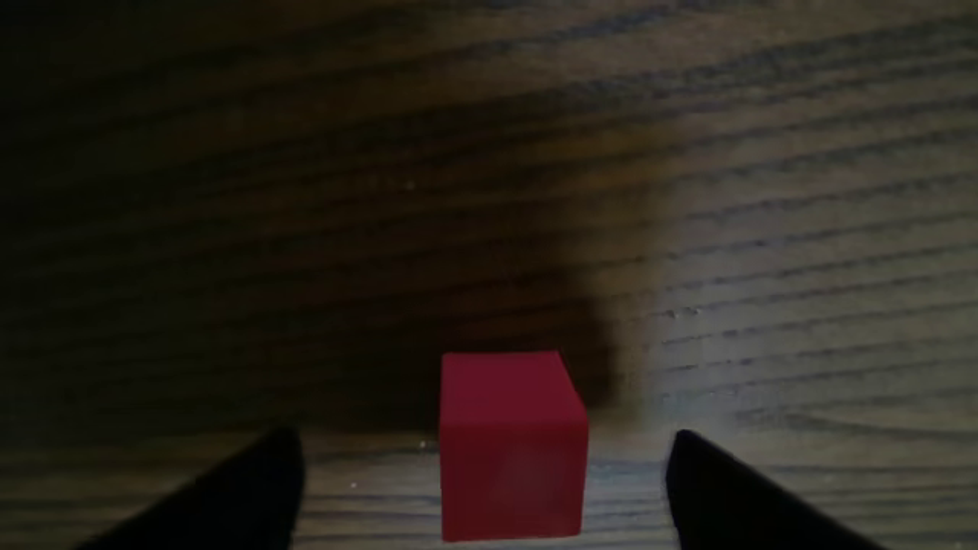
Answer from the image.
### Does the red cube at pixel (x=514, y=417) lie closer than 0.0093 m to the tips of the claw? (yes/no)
No

